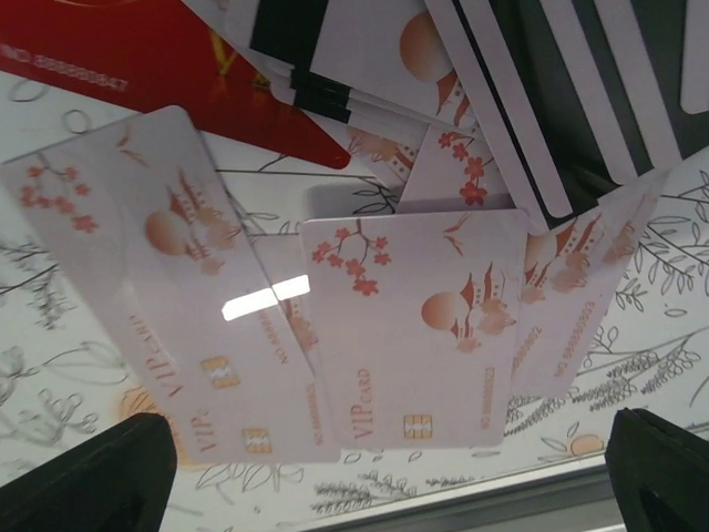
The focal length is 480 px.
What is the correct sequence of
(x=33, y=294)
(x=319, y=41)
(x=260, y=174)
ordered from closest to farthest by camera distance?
(x=319, y=41), (x=260, y=174), (x=33, y=294)

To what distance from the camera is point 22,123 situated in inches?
4.66

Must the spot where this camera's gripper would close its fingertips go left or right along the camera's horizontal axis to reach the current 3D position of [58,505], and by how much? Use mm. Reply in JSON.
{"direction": "left", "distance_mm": 49}

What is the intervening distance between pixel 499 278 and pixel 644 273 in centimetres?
3.9

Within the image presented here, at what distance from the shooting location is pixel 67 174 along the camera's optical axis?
12.3cm

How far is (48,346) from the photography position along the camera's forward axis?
15.1cm

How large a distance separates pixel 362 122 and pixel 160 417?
7.5 centimetres

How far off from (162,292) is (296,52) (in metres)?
0.077

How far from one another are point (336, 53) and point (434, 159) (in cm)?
3.1

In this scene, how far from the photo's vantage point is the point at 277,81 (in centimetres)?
10.5

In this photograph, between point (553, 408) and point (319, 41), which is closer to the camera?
point (319, 41)

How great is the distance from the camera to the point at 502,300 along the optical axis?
125 mm

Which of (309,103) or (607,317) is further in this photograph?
(607,317)

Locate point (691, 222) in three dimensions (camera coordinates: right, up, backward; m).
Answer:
(0.084, 0.011, -0.112)

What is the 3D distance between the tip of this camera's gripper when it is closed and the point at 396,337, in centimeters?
4.3

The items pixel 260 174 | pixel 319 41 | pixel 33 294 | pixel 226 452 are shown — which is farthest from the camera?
pixel 226 452

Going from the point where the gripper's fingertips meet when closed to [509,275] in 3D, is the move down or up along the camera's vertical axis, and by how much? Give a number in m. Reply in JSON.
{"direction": "up", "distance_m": 0.032}

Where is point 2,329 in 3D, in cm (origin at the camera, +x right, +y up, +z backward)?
(-10.6, -1.9, -14.9)

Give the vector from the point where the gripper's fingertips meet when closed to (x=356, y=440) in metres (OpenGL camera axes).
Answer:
(-0.008, -0.023, -0.063)

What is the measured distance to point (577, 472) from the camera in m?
0.157

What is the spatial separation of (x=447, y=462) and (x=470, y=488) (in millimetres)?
16

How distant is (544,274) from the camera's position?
12.2 centimetres

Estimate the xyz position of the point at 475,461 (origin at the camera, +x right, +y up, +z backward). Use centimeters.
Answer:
(4.1, -6.6, -15.8)

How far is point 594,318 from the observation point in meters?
0.128

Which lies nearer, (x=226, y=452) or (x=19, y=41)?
(x=19, y=41)

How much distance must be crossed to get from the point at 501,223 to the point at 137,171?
90mm

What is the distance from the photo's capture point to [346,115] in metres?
0.107
